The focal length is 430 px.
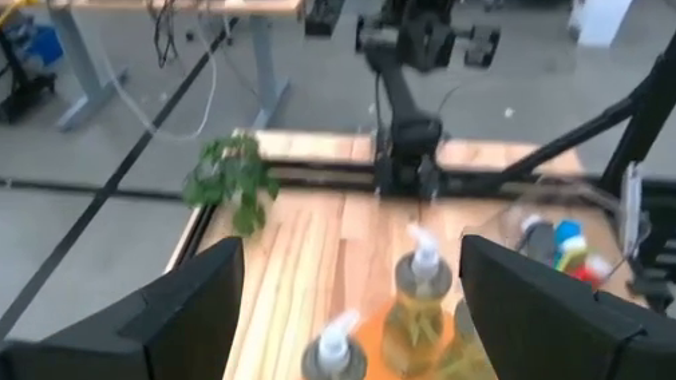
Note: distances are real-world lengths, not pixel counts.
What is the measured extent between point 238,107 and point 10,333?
5.514 feet

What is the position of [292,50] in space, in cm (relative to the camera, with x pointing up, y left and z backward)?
(107.7, 35.4, -330.5)

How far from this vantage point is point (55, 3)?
194.5cm

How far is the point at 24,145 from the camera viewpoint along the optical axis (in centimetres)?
244.6

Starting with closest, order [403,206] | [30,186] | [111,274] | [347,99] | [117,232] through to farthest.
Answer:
1. [403,206]
2. [111,274]
3. [117,232]
4. [30,186]
5. [347,99]

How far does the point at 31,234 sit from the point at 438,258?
2124 millimetres

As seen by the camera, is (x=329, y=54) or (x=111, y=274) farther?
(x=329, y=54)

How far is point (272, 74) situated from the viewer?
2.520 m

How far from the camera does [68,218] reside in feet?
6.595

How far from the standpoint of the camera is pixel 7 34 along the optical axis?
2.537 metres

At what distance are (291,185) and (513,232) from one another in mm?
424

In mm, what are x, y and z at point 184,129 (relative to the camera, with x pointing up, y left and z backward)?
(366, 926, -2551)

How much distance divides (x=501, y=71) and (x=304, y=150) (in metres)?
2.466

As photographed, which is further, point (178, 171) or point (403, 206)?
point (178, 171)

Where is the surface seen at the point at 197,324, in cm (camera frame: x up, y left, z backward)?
(-2.3, 2.4, -7.4)

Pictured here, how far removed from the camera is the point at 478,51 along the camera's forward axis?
1.894 feet

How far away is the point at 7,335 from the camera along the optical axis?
1.560 m

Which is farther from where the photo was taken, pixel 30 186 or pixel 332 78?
pixel 332 78

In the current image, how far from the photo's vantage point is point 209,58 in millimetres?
3228

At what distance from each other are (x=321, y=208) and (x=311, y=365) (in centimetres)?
45.6

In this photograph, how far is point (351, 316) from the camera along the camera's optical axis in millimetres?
385

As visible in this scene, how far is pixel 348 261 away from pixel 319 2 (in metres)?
1.811

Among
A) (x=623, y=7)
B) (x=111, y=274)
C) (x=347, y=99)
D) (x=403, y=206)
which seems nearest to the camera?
(x=403, y=206)
